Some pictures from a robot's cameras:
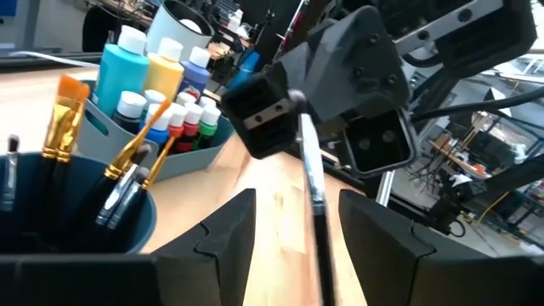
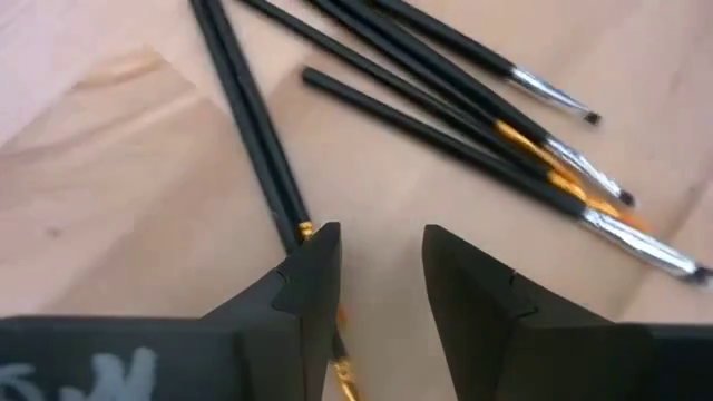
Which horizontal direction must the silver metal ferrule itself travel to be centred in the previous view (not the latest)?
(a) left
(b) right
b
